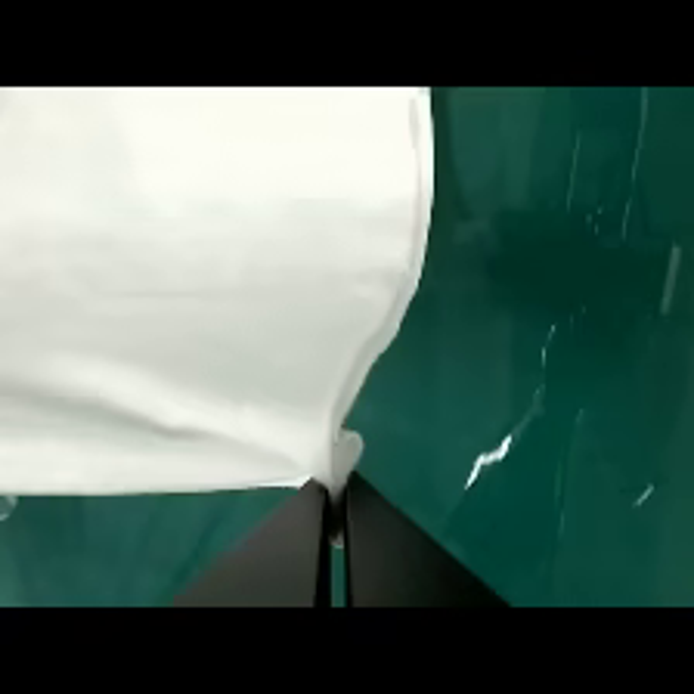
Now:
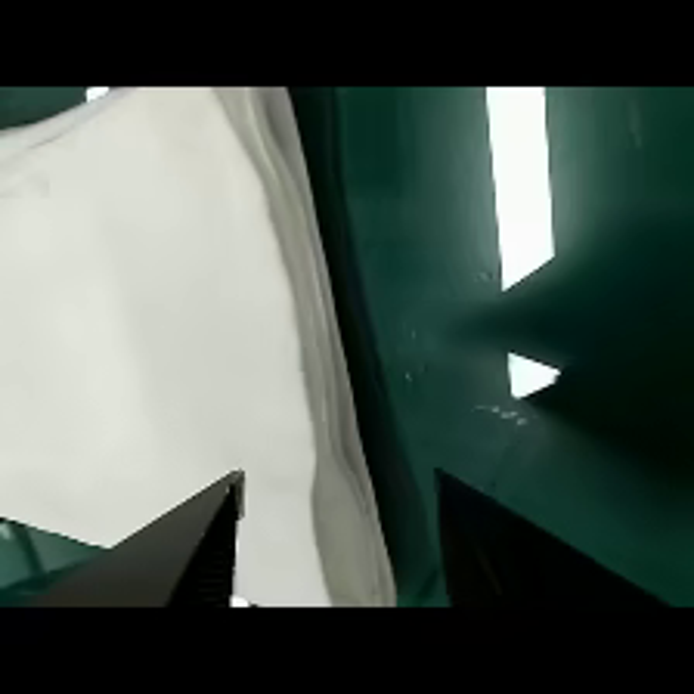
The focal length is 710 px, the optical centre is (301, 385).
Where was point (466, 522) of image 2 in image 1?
on the gripper
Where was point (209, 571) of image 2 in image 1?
on the gripper
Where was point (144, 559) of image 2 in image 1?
on the gripper
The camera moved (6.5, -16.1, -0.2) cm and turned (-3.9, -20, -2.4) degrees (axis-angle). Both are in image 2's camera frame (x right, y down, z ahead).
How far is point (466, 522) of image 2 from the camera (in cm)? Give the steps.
Same point in image 1: it moves with the camera, so can't triangulate
Depth ≈ 15.8 cm
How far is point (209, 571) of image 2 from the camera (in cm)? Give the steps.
Same point in image 1: it moves with the camera, so can't triangulate
Depth ≈ 13.8 cm
